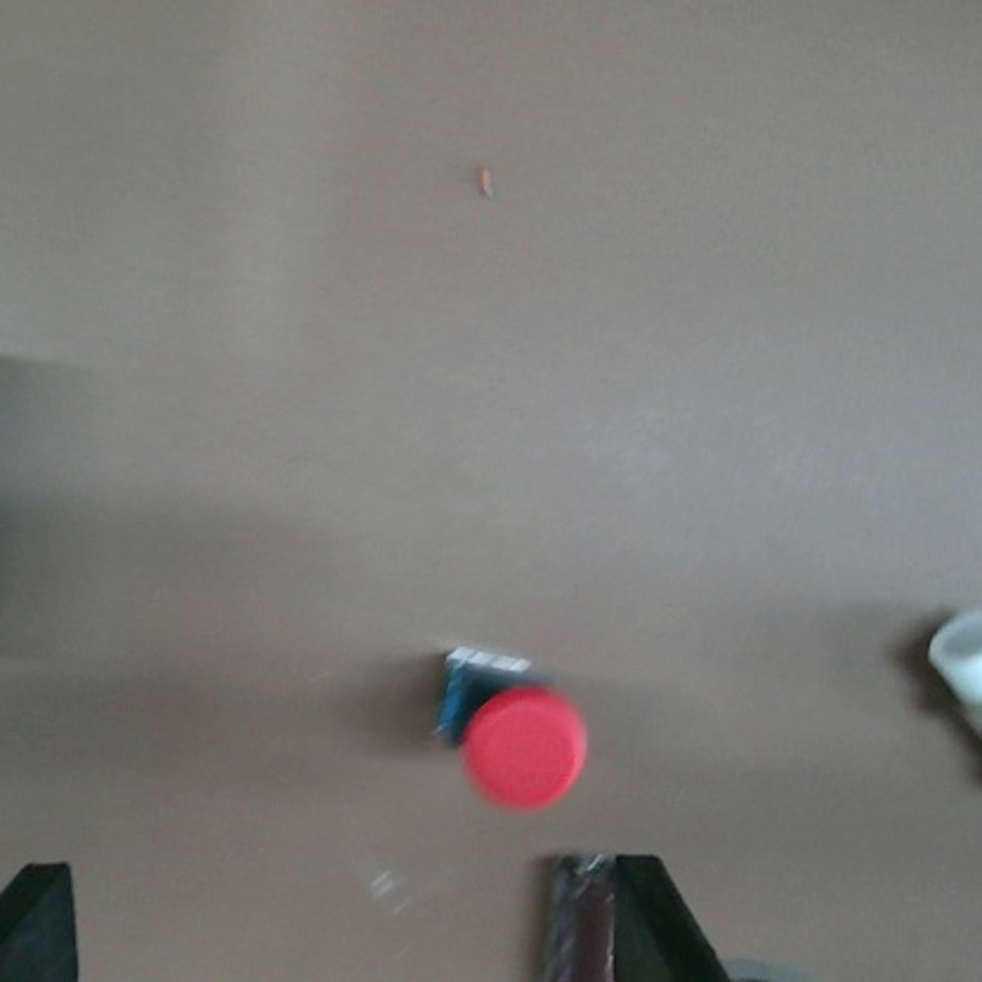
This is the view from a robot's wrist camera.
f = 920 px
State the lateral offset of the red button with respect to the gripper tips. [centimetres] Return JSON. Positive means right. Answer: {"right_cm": 5.0}
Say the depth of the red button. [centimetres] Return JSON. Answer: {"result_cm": 30.3}
